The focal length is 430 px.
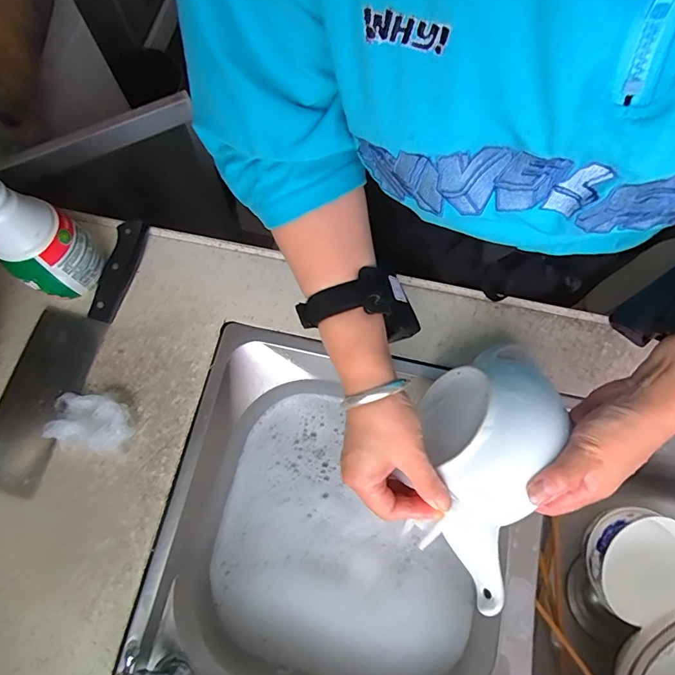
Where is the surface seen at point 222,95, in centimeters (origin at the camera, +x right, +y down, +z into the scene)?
(-6.9, -14.5, 25.7)

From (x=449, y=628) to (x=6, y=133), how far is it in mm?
937

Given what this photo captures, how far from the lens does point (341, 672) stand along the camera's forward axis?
1.392 feet

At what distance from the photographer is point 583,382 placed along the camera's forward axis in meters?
0.445

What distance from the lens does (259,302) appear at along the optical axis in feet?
1.526

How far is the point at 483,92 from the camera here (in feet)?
0.652

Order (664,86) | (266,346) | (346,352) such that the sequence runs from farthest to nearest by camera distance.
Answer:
(266,346) → (346,352) → (664,86)

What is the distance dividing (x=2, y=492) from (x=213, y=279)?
0.942 feet

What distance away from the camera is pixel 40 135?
80.2 cm

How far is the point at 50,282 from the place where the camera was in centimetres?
41.8

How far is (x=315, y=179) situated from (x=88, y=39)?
3.205 feet

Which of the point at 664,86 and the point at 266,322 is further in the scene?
the point at 266,322

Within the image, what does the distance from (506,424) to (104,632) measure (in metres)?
0.378

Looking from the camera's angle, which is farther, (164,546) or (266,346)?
(266,346)

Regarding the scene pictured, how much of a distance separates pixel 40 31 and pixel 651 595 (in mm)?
1211

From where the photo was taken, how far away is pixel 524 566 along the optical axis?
1.356ft

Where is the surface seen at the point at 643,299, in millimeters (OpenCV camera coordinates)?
(243, -30, 353)

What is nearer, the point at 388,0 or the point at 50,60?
the point at 388,0

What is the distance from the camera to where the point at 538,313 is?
46.8 centimetres

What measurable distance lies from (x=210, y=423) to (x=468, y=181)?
322 millimetres

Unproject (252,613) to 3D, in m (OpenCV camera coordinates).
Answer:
(-0.090, 0.291, 0.449)

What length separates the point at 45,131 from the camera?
81.9 cm

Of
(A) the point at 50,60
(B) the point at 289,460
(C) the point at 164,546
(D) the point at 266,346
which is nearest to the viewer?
(C) the point at 164,546
